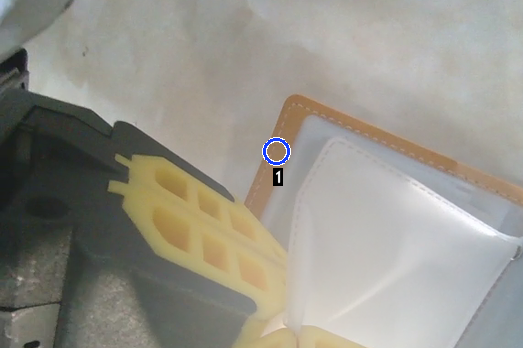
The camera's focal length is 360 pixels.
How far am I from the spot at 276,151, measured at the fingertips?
71 mm
